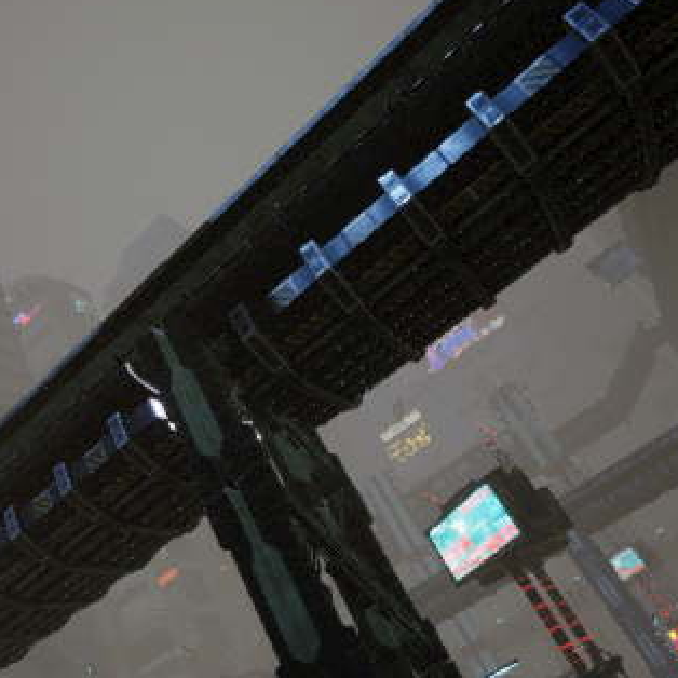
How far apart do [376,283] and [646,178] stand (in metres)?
4.02

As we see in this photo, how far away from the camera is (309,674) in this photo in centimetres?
771

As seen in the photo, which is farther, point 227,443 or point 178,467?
point 178,467

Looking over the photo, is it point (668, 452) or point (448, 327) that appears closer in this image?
point (448, 327)

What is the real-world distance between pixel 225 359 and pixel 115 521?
3441 mm

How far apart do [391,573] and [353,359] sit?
3.32m

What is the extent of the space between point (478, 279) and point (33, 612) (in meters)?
9.89

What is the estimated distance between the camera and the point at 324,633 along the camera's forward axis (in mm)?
7810

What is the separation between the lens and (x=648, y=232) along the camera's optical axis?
4531 centimetres

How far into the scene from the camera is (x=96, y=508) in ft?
34.0

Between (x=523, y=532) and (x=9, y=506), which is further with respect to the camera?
(x=523, y=532)

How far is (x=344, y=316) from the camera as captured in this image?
31.7 feet

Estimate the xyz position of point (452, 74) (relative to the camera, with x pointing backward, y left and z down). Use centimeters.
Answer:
(-912, -129, -314)

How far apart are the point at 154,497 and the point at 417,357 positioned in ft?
15.8

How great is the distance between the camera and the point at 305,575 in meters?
8.17

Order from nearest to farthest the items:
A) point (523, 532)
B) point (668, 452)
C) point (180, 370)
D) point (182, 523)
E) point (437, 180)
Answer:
point (437, 180), point (180, 370), point (182, 523), point (523, 532), point (668, 452)

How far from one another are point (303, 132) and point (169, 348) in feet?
12.1

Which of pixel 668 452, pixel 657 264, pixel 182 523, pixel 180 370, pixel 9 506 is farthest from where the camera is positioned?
pixel 657 264

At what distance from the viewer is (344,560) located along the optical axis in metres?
9.24

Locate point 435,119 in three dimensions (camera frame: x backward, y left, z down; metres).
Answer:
(-9.27, -1.11, -2.66)

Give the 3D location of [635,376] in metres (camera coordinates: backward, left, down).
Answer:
(-60.37, -23.87, 3.62)

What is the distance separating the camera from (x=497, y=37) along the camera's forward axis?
29.5 ft

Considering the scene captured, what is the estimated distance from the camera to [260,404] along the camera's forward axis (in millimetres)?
10522
